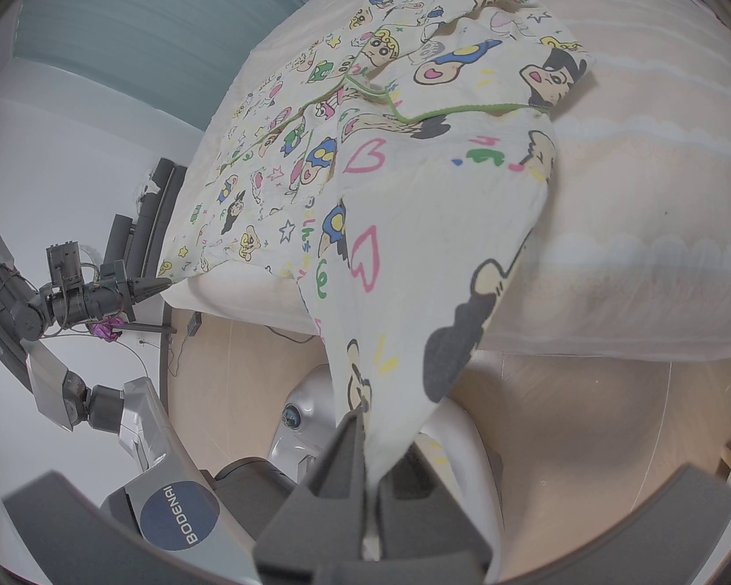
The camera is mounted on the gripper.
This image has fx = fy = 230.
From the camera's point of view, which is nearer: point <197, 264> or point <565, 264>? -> point <565, 264>
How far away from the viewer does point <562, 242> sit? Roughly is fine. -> 9 centimeters
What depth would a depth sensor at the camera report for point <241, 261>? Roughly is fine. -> 25 centimeters
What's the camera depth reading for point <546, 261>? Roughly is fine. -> 10 centimeters
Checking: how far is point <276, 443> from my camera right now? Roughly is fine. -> 43 centimeters
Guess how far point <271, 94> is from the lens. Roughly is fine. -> 33 centimeters
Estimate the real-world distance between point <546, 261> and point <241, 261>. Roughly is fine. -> 29 centimeters
